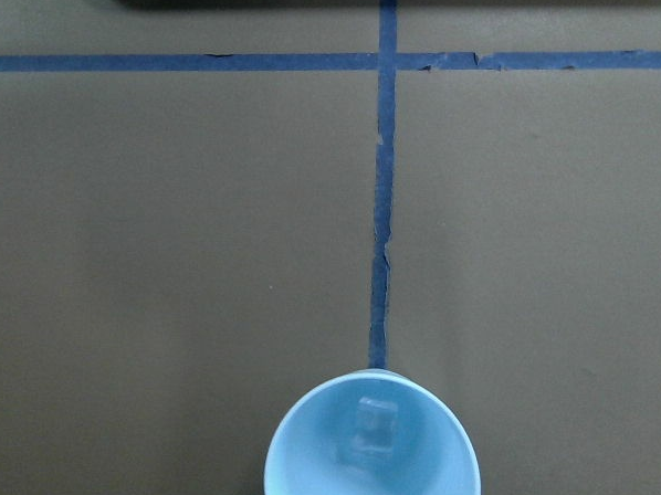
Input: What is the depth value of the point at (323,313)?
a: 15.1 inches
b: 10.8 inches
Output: b: 10.8 inches
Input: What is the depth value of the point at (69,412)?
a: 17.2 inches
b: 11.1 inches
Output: b: 11.1 inches
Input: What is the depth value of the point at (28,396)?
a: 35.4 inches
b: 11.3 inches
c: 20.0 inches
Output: b: 11.3 inches
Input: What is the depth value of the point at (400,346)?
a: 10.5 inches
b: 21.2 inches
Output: a: 10.5 inches
